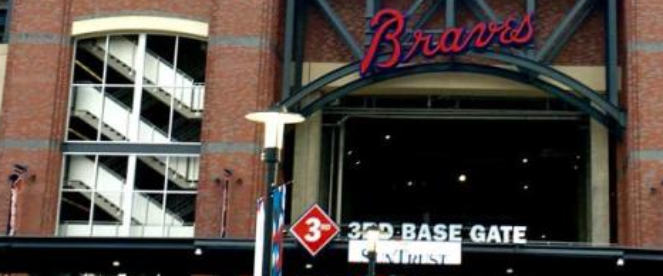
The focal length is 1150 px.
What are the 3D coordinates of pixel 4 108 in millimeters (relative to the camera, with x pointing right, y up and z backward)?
(-11643, 1025, -42033)

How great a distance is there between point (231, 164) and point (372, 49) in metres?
6.45

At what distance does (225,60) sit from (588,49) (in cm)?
1340

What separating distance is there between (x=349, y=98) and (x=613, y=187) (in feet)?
36.5

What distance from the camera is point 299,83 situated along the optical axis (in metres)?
43.0

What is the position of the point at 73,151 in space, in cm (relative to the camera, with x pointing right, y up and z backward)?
(-923, -50, -4189)

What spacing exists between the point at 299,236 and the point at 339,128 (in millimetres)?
22346

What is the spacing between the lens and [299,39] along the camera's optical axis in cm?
4343

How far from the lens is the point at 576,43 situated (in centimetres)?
4251

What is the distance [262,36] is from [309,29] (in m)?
3.05

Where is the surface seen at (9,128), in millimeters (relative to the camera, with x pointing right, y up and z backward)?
(-11421, 311, -41739)

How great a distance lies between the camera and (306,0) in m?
43.8

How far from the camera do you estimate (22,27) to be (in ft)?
140

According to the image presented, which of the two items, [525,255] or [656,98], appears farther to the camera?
[656,98]

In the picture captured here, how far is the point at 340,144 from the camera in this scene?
46.0 meters

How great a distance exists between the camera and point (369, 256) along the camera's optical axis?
946 inches

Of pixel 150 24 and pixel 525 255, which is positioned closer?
pixel 525 255

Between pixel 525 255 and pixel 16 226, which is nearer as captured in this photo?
pixel 525 255

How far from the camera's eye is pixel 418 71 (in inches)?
1642

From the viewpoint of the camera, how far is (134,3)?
42631mm

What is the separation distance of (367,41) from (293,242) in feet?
37.8
